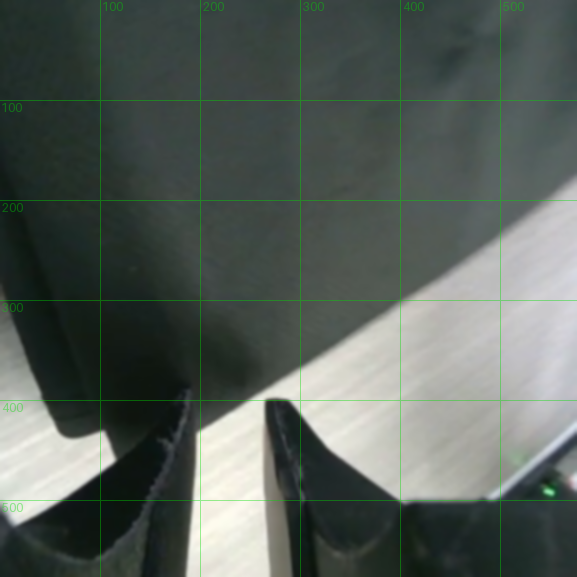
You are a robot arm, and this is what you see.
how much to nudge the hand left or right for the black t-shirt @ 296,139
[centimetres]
right 1.6 centimeters

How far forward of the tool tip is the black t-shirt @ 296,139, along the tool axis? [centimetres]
roughly 5.3 centimeters

